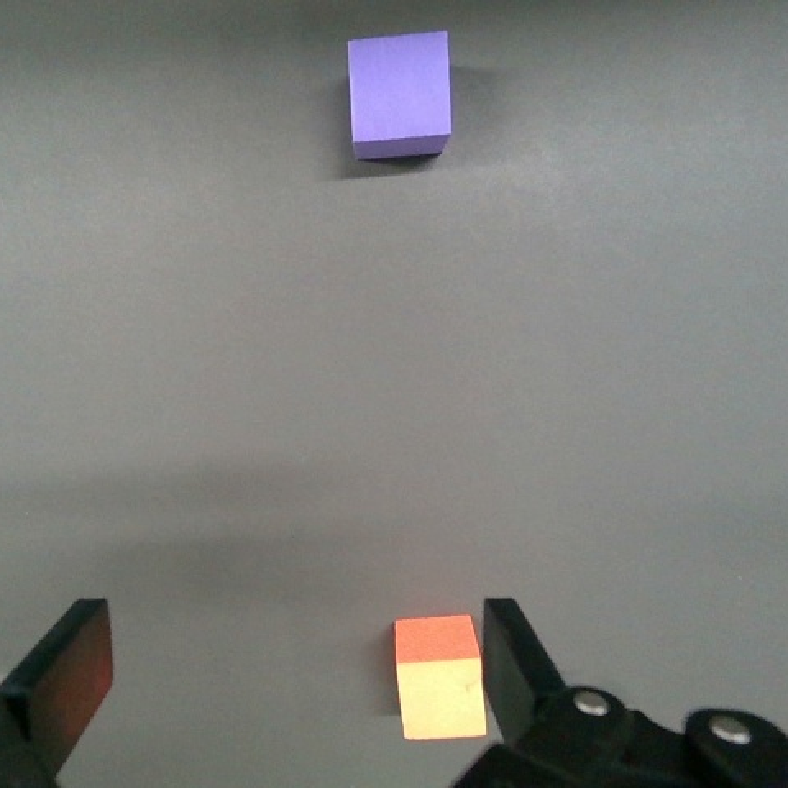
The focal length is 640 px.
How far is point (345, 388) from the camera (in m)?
0.481
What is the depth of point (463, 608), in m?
0.505
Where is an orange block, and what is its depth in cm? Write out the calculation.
Pixel: (439, 673)
Endpoints: (434, 616), (444, 738)
Size in pixels = √((444 − 434)² + (738 − 616)²) = 122 px
Physical size ≈ 8.7 cm
Distance = focal length × physical size / size in pixels = 640 × 8.7 / 122 = 45.6 cm
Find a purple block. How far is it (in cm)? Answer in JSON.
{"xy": [399, 96], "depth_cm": 39.0}
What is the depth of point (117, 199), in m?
0.470
